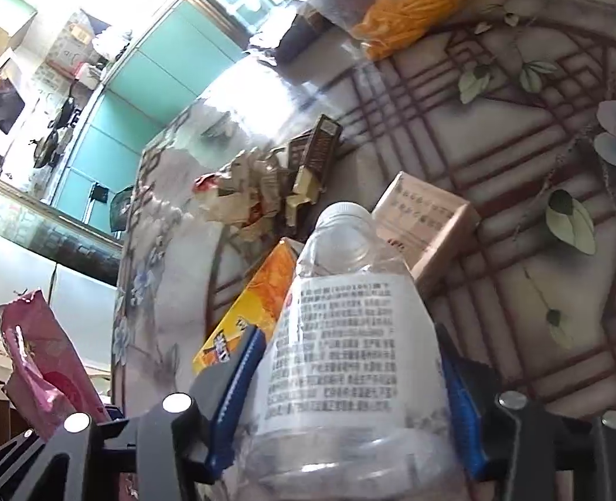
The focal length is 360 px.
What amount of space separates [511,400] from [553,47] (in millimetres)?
268

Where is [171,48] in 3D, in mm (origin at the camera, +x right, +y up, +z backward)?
(-997, 1390, -2125)

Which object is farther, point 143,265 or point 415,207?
point 143,265

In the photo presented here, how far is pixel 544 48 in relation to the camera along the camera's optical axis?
0.662 feet

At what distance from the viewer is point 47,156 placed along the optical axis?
193.1cm

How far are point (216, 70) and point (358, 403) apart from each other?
272.7 cm

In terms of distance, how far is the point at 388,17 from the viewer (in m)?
0.28

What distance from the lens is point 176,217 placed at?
1.431 ft

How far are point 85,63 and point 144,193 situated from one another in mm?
2904

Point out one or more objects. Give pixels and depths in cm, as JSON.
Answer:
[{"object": "labelled bottle", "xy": [348, 377], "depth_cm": 7.9}]

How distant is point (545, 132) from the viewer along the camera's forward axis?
7.30 inches

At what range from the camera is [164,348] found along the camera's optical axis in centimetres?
35.5

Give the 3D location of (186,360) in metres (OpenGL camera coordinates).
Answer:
(-0.119, -0.105, -0.324)

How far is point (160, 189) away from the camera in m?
0.51

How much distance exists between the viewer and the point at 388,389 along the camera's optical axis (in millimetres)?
76

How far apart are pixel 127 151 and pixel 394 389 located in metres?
2.68

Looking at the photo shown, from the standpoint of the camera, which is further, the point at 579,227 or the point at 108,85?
the point at 108,85

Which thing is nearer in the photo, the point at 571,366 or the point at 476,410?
the point at 476,410
